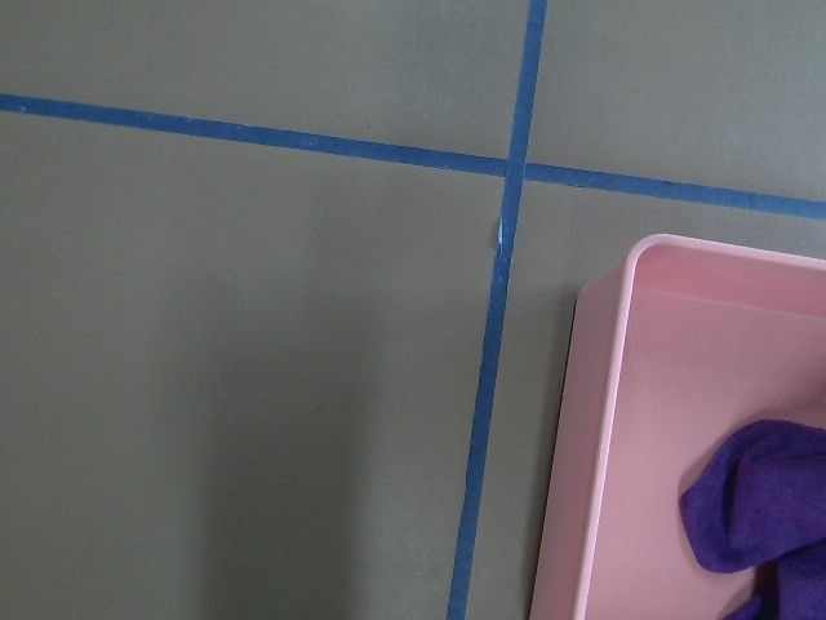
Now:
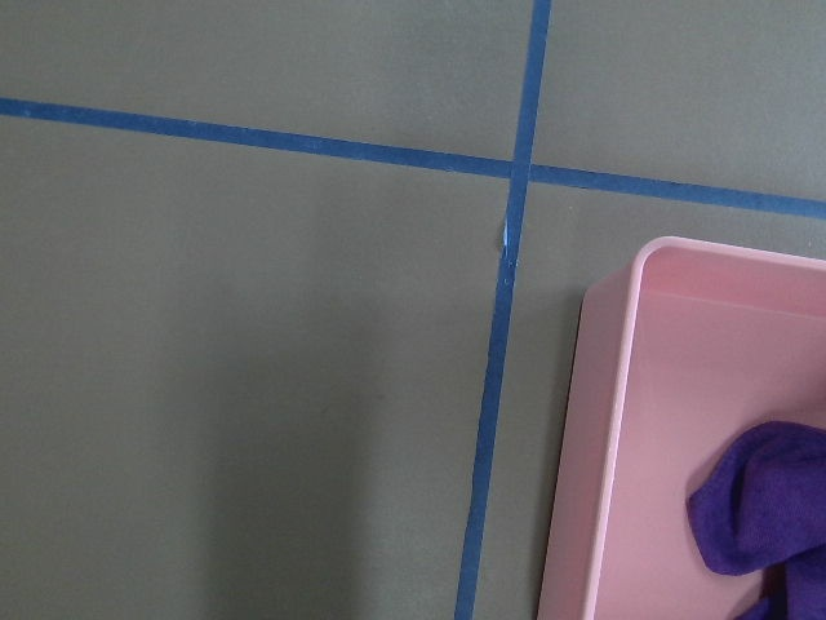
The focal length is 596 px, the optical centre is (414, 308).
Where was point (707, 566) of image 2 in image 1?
[700, 564]
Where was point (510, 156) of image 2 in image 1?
[505, 155]
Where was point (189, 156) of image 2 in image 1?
[184, 153]
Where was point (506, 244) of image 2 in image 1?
[501, 242]
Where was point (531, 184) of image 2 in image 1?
[525, 182]
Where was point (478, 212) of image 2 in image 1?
[473, 210]
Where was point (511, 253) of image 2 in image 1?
[506, 251]
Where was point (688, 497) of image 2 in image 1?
[681, 495]
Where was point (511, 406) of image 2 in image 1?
[505, 403]
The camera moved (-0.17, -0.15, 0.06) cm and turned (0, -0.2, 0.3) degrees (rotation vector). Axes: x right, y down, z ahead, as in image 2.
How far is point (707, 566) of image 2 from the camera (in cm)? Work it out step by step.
In image 1: (700, 564)
Lens distortion: small
Without the rotation = (700, 564) rotated by (0, 0.2, -0.3) degrees = (704, 563)
Shift in x = 704 - 707 = -3 px, too small to triangulate
Depth ~ 33.3 cm
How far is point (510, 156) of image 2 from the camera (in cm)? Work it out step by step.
In image 1: (505, 155)
Lens distortion: small
Without the rotation = (505, 155) rotated by (0, 0.2, -0.3) degrees = (506, 154)
Shift in x = 506 - 510 = -4 px, too small to triangulate
Depth ~ 34.9 cm
